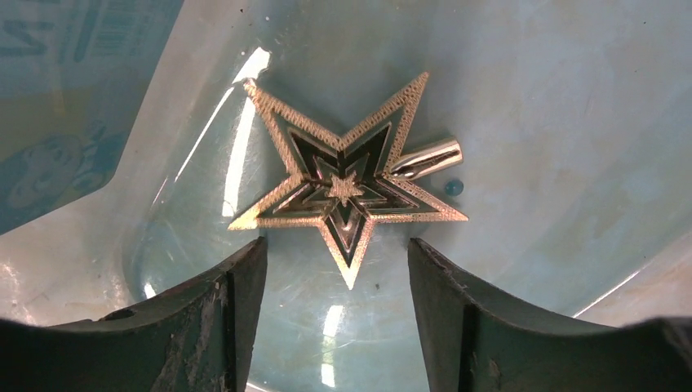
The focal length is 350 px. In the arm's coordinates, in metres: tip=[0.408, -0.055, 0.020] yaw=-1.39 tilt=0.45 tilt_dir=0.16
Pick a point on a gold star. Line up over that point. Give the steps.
Gold star: pixel (306, 202)
Going straight down, the gripper lands at: (336, 247)
Error right in the image ~ -0.012 m
Error up in the image ~ 0.023 m
Image right, in the arm's axes = (cos(yaw), sin(yaw)) = (cos(-1.39), sin(-1.39)) = (0.180, -0.984)
Image up, in the arm's axes = (-sin(yaw), cos(yaw)) = (0.984, 0.180)
Move = error right * image right + error up * image up = -0.012 * (0.180, -0.984) + 0.023 * (0.984, 0.180) = (0.020, 0.016) m
New position = tip + move = (0.408, -0.055) + (0.020, 0.016) = (0.428, -0.039) m
Distance to move = sqrt(0.020**2 + 0.016**2) = 0.026 m
Already lined up (within 0.02 m)? 0.026 >= 0.02, so no
